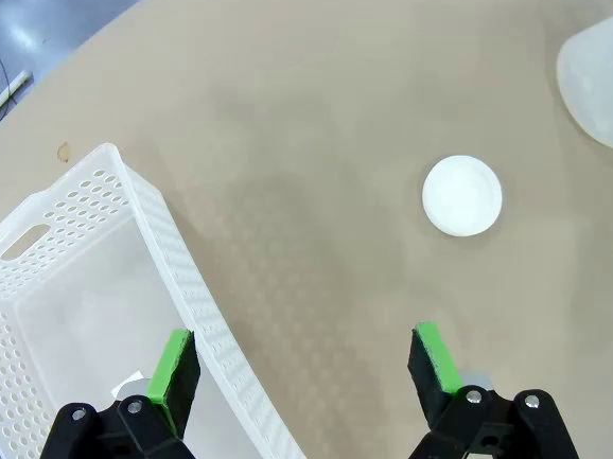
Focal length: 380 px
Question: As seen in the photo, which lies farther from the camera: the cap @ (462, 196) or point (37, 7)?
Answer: Point (37, 7)

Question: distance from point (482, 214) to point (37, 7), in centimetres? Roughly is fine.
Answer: 211 centimetres

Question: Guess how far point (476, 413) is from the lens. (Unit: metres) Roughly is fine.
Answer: 0.08 metres

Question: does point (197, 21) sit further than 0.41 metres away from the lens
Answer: No

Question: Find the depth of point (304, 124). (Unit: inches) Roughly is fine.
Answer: 10 inches

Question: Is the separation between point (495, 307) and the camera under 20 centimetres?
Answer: No

